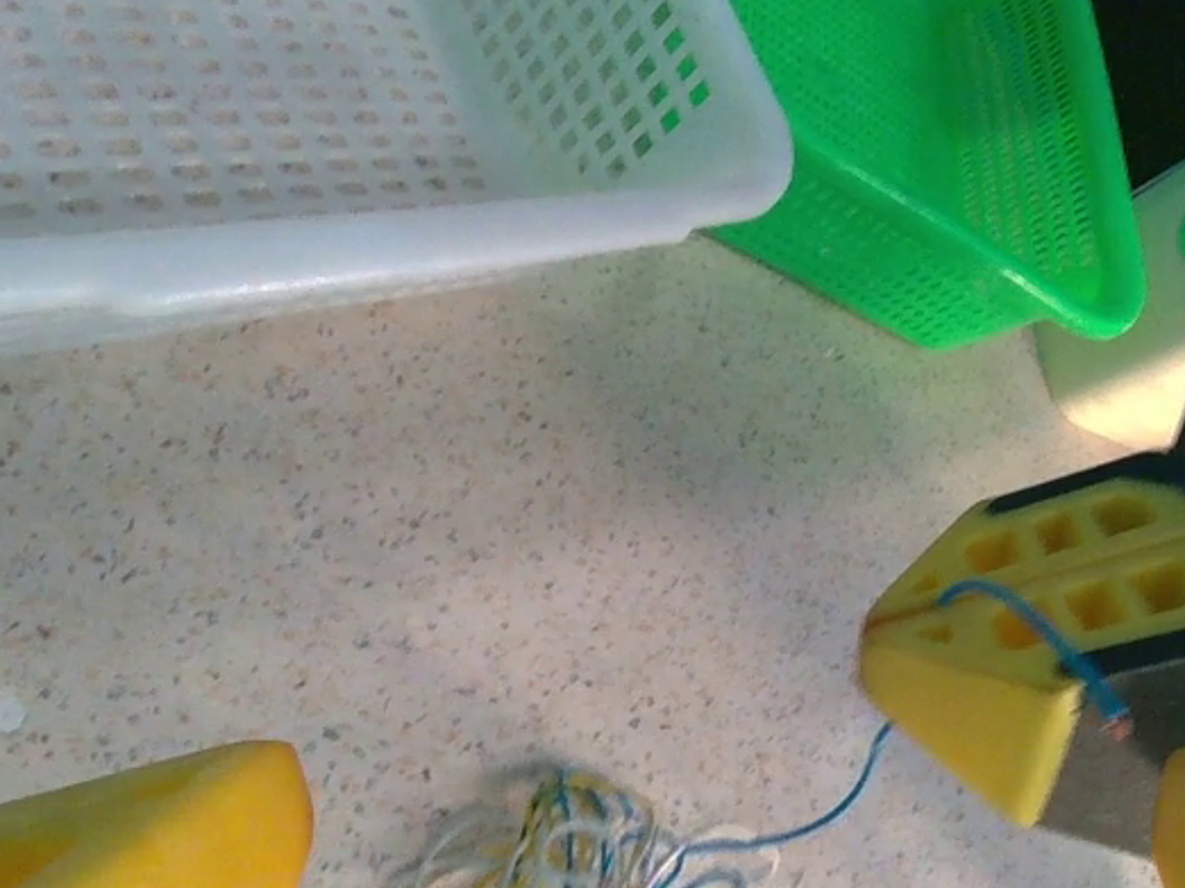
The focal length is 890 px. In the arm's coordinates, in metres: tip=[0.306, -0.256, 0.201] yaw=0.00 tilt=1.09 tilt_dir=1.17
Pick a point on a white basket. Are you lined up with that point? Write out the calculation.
White basket: pixel (248, 121)
Where the gripper would land if it went straight down: (298, 869)
Offset right in the image ~ -0.066 m
Offset up in the image ~ 0.220 m
Image right, in the arm's axes = (cos(yaw), sin(yaw)) = (cos(0.00), sin(0.00)) = (1.000, 0.000)
Image up, in the arm's axes = (-sin(yaw), cos(yaw)) = (0.000, 1.000)
Move = offset right * image right + offset up * image up = -0.066 * (1.000, 0.000) + 0.220 * (0.000, 1.000) = (-0.066, 0.220) m
Target = tip + move = (0.306, -0.256) + (-0.066, 0.220) = (0.240, -0.036) m
Length of the move = sqrt((-0.066)**2 + 0.220**2) = 0.230 m
Lined up (within 0.02 m)? 0.230 >= 0.02, so no
